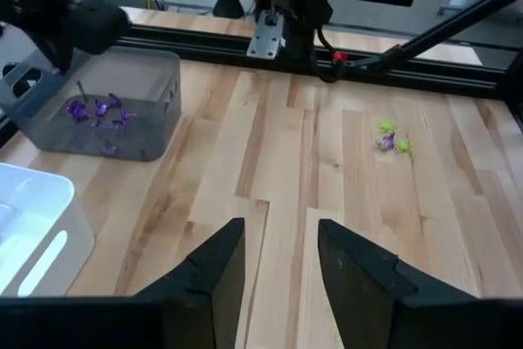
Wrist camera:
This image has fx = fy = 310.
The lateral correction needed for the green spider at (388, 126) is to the right.
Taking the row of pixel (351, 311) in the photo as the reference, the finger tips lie above it.
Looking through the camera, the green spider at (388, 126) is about 46 centimetres away.
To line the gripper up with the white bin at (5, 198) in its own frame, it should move 27 centimetres left and 8 centimetres down.
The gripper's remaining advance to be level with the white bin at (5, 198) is 20 centimetres.
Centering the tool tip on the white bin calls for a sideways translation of 27 centimetres left.
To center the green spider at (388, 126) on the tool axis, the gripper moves 19 centimetres right and 3 centimetres down.
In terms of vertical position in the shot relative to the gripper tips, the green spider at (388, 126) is further up.
